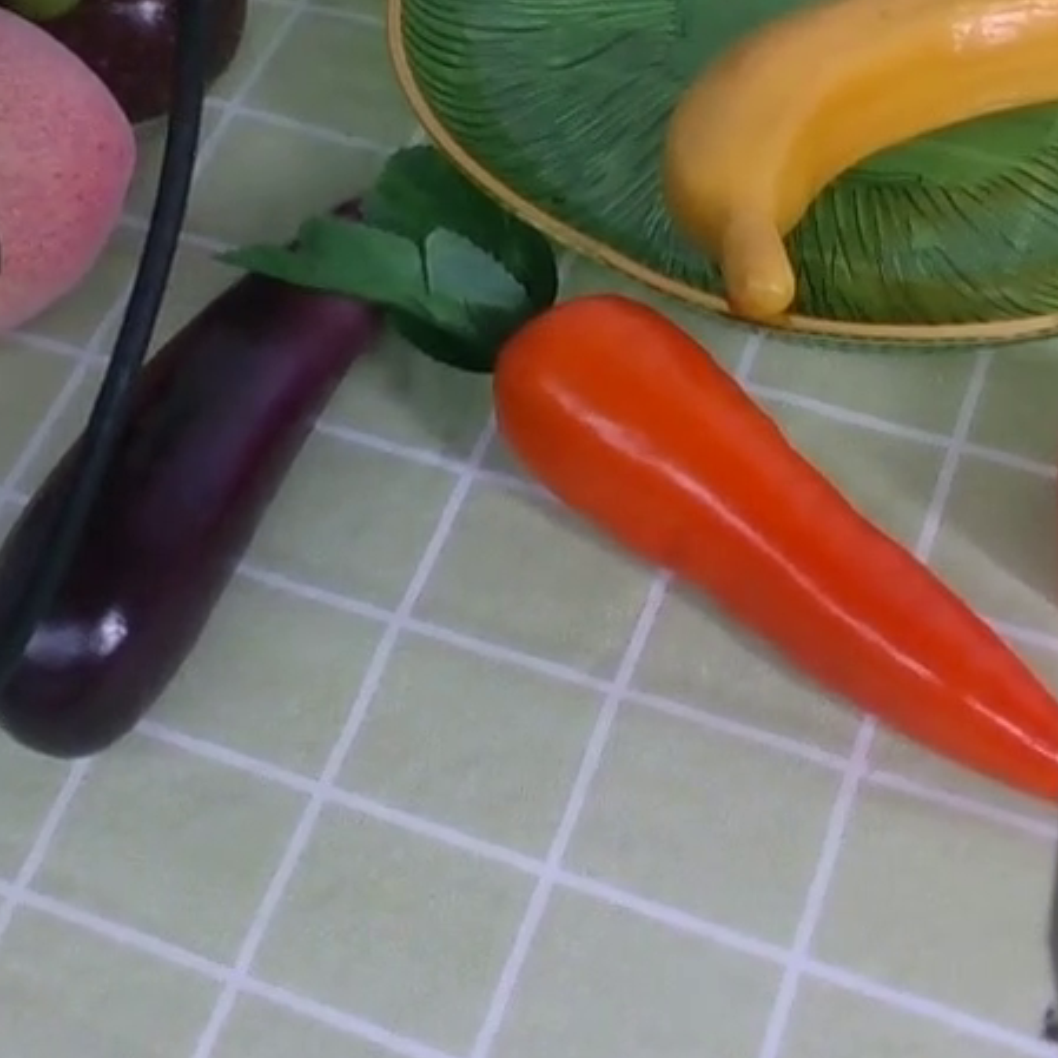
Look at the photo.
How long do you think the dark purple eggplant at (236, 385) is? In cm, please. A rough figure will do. 11cm
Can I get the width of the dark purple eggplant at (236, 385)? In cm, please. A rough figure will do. 3cm
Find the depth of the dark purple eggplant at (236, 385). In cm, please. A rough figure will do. 45cm
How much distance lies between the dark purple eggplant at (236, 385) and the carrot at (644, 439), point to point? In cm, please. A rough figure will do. 9cm
